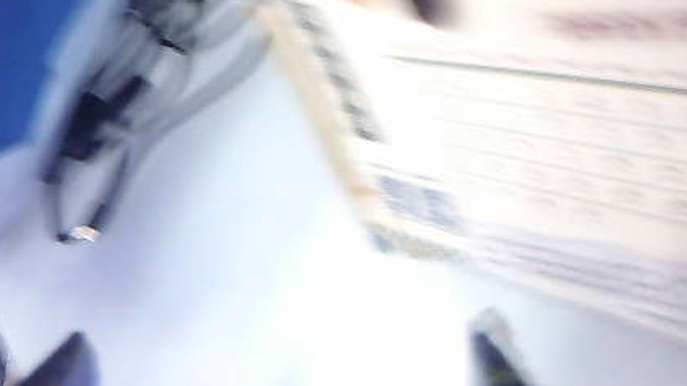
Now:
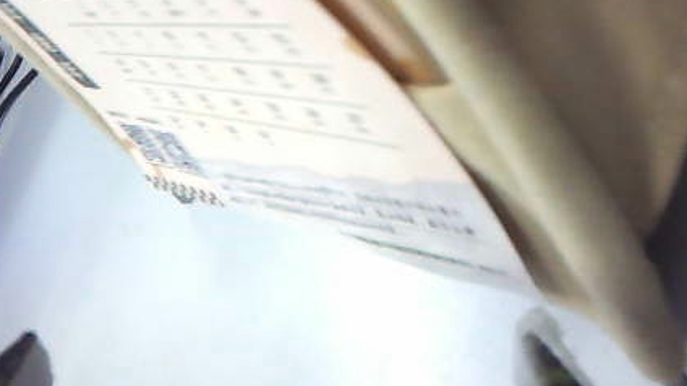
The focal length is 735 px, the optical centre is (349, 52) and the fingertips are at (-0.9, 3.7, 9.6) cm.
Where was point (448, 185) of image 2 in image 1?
out of view
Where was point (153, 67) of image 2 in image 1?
[494, 139]
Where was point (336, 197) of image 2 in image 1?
[643, 275]
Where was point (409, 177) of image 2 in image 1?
out of view
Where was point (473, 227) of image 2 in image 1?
out of view
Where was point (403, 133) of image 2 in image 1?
out of view
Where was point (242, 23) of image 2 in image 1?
[677, 127]
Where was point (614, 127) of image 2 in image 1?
out of view
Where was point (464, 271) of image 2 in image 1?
out of view
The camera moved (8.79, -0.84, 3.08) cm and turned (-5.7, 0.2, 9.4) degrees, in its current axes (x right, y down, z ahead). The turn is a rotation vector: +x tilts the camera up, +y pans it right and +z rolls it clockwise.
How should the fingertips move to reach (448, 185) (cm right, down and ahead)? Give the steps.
Match in image 1: out of view, so can't triangulate
Estimated depth ≈ 13.0 cm
Right of the camera = (x − centre x) × depth ÷ focal length = (448 − 349) × 13.0 ÷ 735 = 1.8 cm
Down from the camera = (y − centre y) × depth ÷ focal length = (185 − 52) × 13.0 ÷ 735 = 2.4 cm
From the fingertips = (right, down, depth) − fingertips = (1.8, 2.4, 13.0) − (-0.9, 3.7, 9.6) = (2.7, -1.3, 3.4) cm
Would closing now pinch that exact spot? no
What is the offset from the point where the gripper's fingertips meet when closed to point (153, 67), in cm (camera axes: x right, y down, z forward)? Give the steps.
Match in image 1: (494, 139)
Lens distortion: small
Corrected for the turn = (494, 139) rotated by (5.7, -0.2, -9.4) degrees = (497, 41)
Shift in x = 497 − 153 = 344 px
Pixels from centre = 497 − 349 = 148 px
Depth = (focal length × move right − pixels from centre × move ahead) ÷ shift = (735 × 8.79 − 148 × 3.08) ÷ 344 = (6460.65 − 455.84) ÷ 344 = 6004.81 ÷ 344 = 17.5 cm
Right of the camera = (x − centre x) × depth ÷ focal length = (153 − 349) × 17.5 ÷ 735 = -4.7 cm
Down from the camera = (y − centre y) × depth ÷ focal length = (67 − 52) × 17.5 ÷ 735 = 0.4 cm
From the fingertips = (right, down, depth) − fingertips = (-4.7, 0.4, 17.5) − (-0.9, 3.7, 9.6) = (-3.8, -3.3, 7.9) cm
Would closing now pinch that exact spot? no
